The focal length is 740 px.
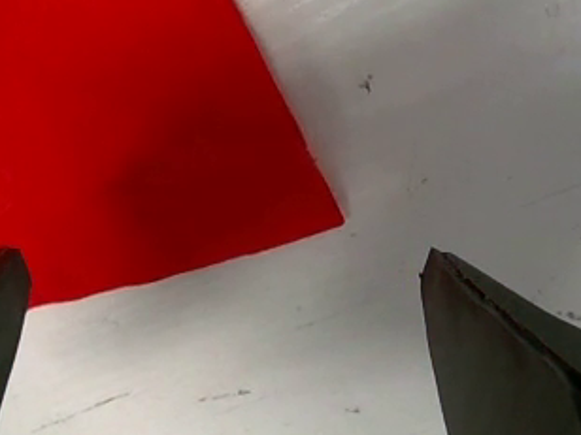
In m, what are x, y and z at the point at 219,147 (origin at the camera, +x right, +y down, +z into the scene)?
(-0.017, -0.017, 0.173)

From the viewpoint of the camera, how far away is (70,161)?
6.99 inches

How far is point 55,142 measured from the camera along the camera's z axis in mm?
175

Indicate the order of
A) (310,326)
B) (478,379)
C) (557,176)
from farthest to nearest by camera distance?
(310,326)
(557,176)
(478,379)

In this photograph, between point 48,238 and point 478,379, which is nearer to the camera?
point 478,379

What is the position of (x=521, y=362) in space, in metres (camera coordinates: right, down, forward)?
(0.030, 0.019, 0.100)

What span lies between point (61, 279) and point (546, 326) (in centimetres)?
13.3

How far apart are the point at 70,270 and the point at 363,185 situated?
0.081 m

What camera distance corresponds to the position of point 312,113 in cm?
16.9

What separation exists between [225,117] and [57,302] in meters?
0.075

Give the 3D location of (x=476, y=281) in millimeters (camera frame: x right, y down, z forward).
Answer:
(31, 11, 127)

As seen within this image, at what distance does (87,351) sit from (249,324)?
0.049 meters

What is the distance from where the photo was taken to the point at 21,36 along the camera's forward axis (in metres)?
0.162

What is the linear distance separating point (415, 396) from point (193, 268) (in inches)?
2.87

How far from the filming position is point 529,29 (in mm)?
156

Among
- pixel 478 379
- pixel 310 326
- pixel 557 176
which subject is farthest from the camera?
pixel 310 326

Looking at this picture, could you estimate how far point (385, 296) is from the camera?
19.3 cm

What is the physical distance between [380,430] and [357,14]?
122mm

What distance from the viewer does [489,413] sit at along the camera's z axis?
4.45 inches

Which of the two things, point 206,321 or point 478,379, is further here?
point 206,321

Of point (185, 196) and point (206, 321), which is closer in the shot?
point (185, 196)

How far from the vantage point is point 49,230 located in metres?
0.189

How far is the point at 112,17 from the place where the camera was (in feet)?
0.521
